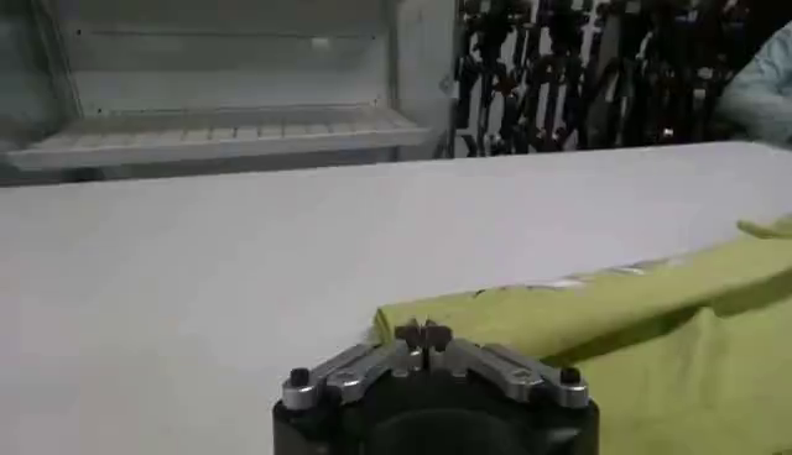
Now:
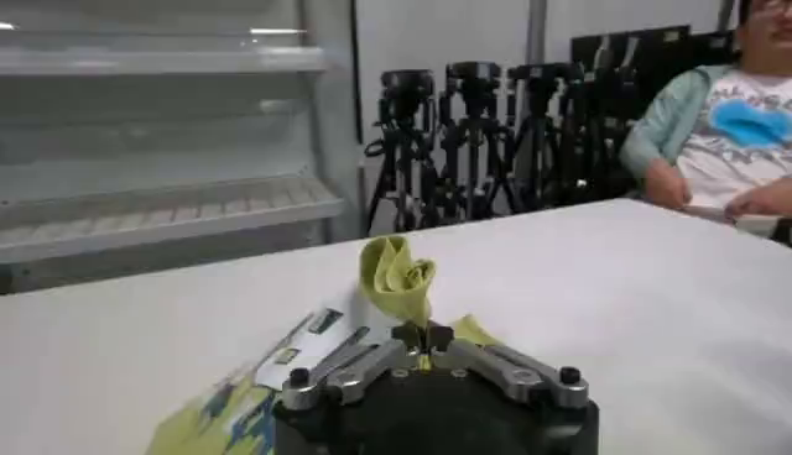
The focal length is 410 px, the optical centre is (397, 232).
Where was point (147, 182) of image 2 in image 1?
[227, 101]
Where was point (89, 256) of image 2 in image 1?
[172, 170]
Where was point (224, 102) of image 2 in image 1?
[305, 21]
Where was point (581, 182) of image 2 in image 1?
[667, 131]
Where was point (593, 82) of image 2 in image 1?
[693, 22]
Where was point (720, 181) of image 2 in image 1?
out of view
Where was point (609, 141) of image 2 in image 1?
[699, 92]
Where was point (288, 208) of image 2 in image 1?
[373, 133]
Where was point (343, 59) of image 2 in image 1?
out of view
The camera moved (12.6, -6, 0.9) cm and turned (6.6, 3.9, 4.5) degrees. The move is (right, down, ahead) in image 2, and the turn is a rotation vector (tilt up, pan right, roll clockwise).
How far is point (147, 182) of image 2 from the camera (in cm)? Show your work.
Same point in image 1: (227, 101)
Lens distortion: small
Corrected for the turn = (227, 101) rotated by (-6.6, -3.9, -4.5) degrees = (191, 163)
Shift in x = 191 − 147 = 44 px
Pixels from centre = 191 − 397 = -206 px
Depth = (focal length × move right − pixels from centre × move ahead) / shift = (410 × 12.6 − (-206) × 0.9) / 44 = (5166 − (-185.4)) / 44 = 5351.4 / 44 = 121.6 cm
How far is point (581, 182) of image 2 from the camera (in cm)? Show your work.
Same point in image 1: (667, 131)
Lens distortion: small
Corrected for the turn = (667, 131) rotated by (-6.6, -3.9, -4.5) degrees = (617, 165)
Shift in x = 617 − 581 = 36 px
Pixels from centre = 617 − 397 = 220 px
Depth = (focal length × move right − pixels from centre × move ahead) / shift = (410 × 12.6 − 220 × 0.9) / 36 = (5166 − 198) / 36 = 4968 / 36 = 138.0 cm
